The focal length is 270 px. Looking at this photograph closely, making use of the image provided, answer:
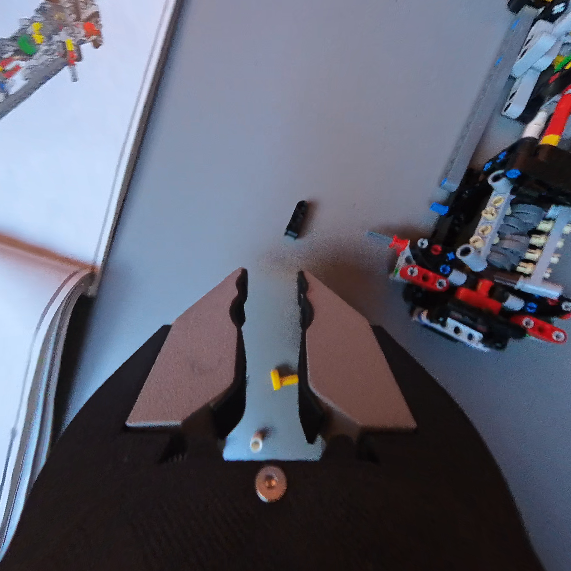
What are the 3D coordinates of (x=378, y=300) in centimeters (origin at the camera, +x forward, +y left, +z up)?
(17.0, -5.7, -1.0)

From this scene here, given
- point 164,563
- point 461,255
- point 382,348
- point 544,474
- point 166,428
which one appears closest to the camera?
point 164,563

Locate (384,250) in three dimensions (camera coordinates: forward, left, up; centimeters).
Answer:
(17.2, -6.2, 2.1)

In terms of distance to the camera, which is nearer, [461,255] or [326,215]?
[461,255]

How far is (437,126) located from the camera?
178mm

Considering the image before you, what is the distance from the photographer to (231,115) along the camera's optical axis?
176mm

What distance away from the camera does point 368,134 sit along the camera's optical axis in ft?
0.580

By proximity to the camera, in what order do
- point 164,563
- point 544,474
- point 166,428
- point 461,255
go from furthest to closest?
point 544,474 → point 461,255 → point 166,428 → point 164,563

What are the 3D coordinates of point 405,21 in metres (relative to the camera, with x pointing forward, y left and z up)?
(0.182, -0.076, 0.168)

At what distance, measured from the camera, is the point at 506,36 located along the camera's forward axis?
18.2cm

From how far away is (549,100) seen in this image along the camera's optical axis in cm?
16.3

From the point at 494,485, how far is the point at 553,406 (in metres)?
0.169

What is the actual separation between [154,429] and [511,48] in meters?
0.264

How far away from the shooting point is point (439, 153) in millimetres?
177

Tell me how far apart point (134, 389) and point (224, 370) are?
0.94 inches

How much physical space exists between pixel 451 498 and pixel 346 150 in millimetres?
178

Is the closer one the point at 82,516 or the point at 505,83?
the point at 82,516

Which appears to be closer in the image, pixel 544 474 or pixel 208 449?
pixel 208 449

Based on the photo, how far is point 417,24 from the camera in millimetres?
182

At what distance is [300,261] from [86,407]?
13.0 cm

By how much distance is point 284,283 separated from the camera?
0.169 meters

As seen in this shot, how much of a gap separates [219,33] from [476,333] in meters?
0.242

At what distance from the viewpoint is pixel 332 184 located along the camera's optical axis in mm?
174
